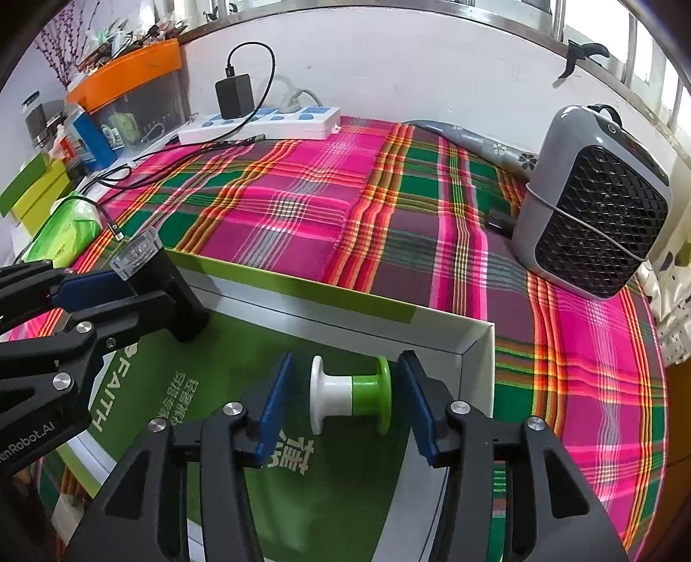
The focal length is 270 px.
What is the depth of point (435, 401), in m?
0.080
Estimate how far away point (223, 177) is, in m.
0.242
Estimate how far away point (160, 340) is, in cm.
13.4
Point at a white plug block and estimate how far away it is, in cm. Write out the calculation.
Pixel: (329, 393)
Edge pixels: (309, 395), (352, 395)
Span in the image = 352 − 309 = 43 px
Actual span ≈ 1.7 cm
Depth = focal length × actual span ÷ span in the image = 270 × 1.7 ÷ 43 = 10.7 cm
